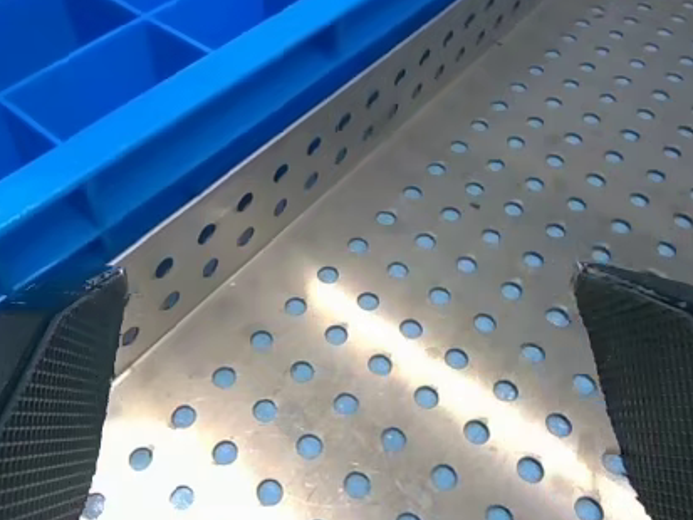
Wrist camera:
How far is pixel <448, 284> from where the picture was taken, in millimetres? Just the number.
215
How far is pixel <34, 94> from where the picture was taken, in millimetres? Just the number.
193
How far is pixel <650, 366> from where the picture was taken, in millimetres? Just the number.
88
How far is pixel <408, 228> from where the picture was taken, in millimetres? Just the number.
227
